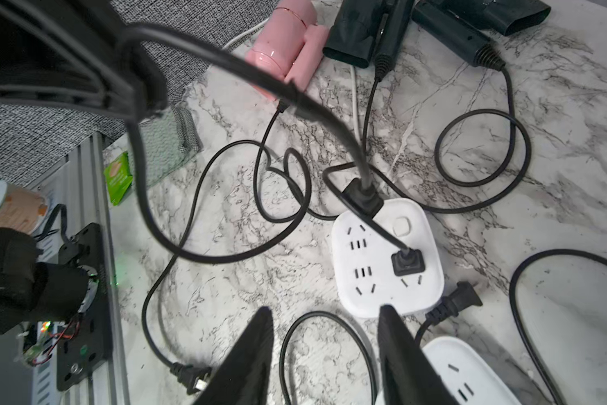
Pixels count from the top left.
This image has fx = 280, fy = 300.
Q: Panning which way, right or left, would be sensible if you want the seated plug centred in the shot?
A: right
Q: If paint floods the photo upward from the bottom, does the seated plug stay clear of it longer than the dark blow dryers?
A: no
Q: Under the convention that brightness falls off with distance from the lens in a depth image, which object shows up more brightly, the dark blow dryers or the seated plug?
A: the seated plug
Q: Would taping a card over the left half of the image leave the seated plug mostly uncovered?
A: yes
